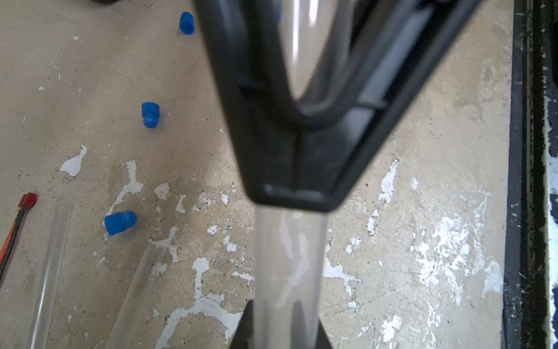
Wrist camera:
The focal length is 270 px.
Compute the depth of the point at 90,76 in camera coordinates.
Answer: Approx. 0.295 m.
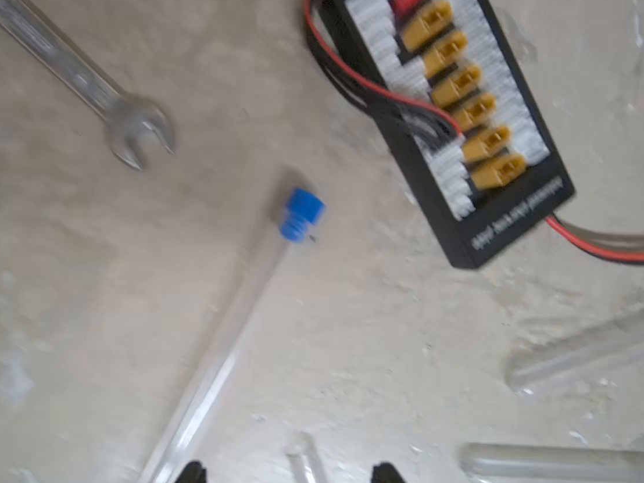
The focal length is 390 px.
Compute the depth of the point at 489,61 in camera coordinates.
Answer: Approx. 0.201 m.
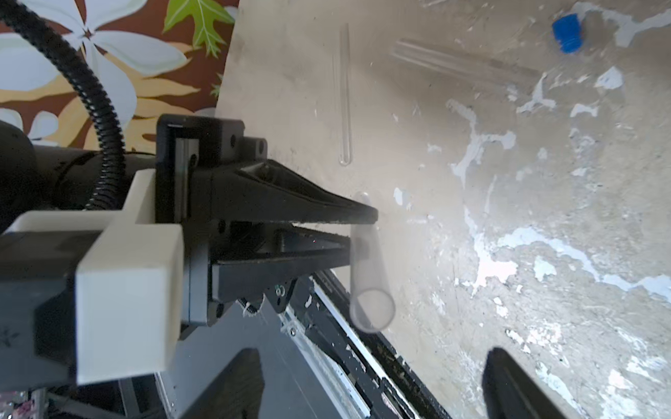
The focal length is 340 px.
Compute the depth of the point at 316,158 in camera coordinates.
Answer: Approx. 0.434 m.
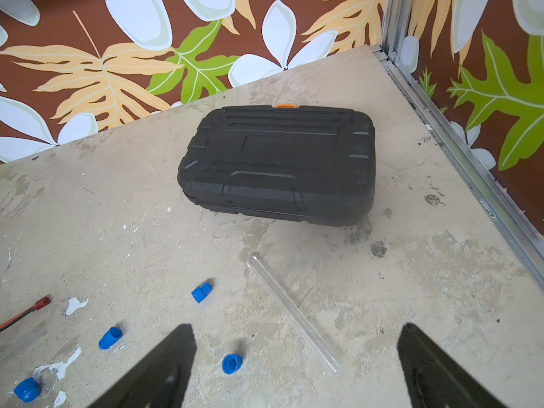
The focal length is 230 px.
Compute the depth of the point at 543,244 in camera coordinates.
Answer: Approx. 0.257 m.
